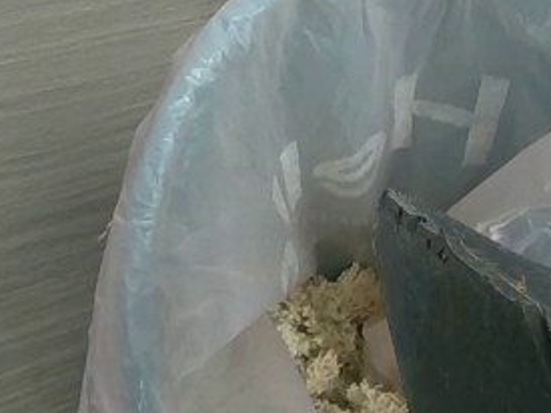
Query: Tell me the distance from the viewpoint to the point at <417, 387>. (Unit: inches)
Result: 5.2
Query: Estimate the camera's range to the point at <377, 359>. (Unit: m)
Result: 0.389
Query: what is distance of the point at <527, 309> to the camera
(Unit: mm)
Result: 93
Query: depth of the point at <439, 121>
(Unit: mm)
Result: 305
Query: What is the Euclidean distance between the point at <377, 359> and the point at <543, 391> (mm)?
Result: 304
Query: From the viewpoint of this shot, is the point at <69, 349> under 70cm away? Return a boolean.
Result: true
